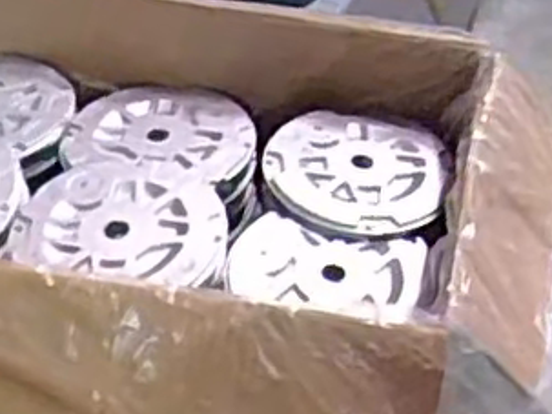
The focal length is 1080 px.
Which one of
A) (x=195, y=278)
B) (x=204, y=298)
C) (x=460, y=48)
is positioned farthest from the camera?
(x=460, y=48)

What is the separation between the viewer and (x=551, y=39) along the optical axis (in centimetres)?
190.4

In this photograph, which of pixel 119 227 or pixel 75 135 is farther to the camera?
pixel 75 135

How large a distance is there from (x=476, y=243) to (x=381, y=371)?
10.9 cm

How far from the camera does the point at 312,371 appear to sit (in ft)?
1.99

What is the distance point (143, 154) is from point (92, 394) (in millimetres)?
204

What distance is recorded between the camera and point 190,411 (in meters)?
0.62

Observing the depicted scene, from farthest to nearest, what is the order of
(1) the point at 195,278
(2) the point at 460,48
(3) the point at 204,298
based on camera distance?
(2) the point at 460,48 → (1) the point at 195,278 → (3) the point at 204,298

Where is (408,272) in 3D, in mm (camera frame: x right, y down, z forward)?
(87, 43, 706)

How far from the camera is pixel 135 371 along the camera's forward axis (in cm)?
62.4

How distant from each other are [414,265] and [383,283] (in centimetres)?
2.4

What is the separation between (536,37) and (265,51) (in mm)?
1218

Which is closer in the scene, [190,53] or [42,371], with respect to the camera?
[42,371]

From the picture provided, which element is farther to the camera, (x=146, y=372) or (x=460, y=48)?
(x=460, y=48)

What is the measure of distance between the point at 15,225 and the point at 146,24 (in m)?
0.18

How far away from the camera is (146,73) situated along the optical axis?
83.5 centimetres

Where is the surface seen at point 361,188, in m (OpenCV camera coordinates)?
(0.059, -0.013, 0.748)

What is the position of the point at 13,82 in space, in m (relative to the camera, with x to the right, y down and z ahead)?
(-0.196, -0.093, 0.827)

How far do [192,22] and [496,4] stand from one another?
1.21 meters

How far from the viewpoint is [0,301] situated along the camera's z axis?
2.089ft

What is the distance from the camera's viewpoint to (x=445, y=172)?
2.495 feet

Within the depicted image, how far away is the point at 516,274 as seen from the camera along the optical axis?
679 millimetres

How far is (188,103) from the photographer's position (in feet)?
2.70
